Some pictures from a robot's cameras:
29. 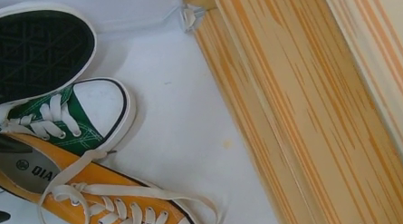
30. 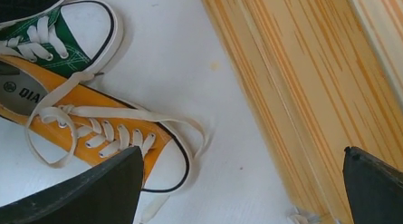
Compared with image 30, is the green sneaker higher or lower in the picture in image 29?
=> Lower.
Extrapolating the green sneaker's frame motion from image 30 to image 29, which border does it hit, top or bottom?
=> Bottom.
